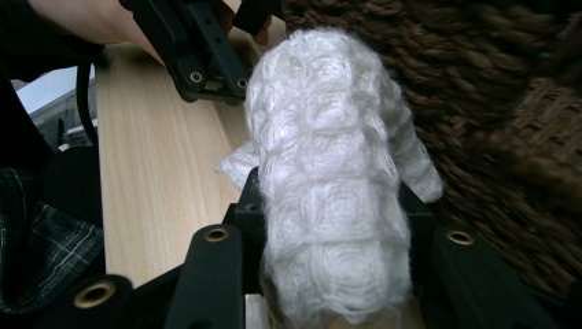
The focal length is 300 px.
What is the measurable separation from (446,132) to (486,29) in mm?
36

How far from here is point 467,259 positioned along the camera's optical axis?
6.0cm

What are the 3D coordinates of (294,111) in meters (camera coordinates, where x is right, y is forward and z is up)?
(0.001, 0.072, 0.013)

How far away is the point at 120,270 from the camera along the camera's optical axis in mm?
150

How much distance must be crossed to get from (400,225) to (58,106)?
1.60 metres

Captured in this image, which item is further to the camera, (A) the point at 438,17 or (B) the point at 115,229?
(B) the point at 115,229

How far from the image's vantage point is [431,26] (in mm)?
78

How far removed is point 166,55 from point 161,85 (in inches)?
3.80

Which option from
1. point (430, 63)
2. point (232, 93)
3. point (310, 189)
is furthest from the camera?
point (232, 93)

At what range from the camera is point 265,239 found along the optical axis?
7.6cm

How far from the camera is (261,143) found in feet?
0.26

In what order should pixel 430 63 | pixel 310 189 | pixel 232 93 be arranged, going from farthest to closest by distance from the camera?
pixel 232 93 > pixel 430 63 > pixel 310 189

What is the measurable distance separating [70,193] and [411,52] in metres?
0.28

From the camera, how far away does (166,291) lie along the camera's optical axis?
2.48 inches

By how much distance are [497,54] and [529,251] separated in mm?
66

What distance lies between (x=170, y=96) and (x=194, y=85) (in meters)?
0.10

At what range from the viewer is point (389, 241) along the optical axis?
0.202 feet

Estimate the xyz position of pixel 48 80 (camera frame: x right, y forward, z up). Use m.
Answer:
(-1.077, 1.318, 0.376)

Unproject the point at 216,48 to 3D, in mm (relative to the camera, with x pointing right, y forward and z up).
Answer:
(-36, 143, 56)

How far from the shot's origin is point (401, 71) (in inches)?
3.21

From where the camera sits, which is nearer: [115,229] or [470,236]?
[470,236]

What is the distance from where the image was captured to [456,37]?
0.241ft

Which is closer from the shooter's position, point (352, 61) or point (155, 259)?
point (352, 61)
